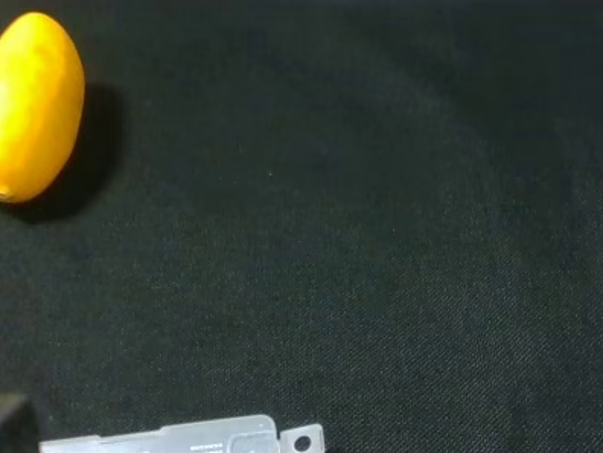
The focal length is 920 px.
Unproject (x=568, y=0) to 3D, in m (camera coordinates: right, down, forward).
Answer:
(0.188, -0.159, 0.643)

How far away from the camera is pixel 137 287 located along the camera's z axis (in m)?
0.48

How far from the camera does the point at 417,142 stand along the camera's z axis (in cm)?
54.9

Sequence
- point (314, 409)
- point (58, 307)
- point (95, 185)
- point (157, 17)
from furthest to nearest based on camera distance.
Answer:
point (157, 17) > point (95, 185) > point (58, 307) > point (314, 409)

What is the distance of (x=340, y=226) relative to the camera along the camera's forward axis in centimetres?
50.6

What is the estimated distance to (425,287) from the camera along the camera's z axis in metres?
0.48

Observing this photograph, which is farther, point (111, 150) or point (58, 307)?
point (111, 150)

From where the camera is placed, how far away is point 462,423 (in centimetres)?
42.2

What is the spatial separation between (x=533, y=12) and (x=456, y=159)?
16.0 cm

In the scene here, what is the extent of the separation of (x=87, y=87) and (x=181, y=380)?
23.0 centimetres

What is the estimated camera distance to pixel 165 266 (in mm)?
491

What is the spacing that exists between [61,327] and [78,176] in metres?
0.11

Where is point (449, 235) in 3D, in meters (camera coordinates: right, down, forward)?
(0.081, 0.005, 0.499)

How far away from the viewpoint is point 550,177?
0.53 m

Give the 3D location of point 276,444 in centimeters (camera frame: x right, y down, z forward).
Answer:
(-1.1, 9.3, 40.2)

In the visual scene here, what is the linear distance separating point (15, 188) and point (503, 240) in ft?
0.85

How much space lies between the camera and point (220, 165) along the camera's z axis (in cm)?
54.1

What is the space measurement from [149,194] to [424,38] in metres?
0.22

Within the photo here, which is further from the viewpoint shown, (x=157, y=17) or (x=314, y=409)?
(x=157, y=17)

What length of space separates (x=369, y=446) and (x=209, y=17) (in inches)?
13.39

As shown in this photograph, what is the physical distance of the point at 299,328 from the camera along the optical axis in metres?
0.46

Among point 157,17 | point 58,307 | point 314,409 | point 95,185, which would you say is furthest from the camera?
point 157,17

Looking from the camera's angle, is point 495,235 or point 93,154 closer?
point 495,235
